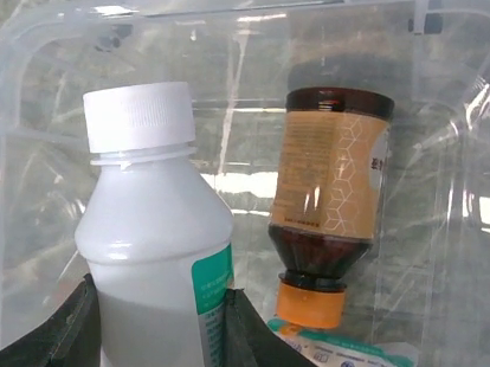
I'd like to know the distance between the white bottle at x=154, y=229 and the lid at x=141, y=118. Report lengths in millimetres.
27 millimetres

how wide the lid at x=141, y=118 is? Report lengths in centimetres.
1.5 centimetres

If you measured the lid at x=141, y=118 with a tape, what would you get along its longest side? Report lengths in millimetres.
27 millimetres

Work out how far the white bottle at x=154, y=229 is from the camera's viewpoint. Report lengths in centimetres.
12.6 centimetres

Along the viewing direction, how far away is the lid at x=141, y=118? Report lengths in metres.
0.126 metres

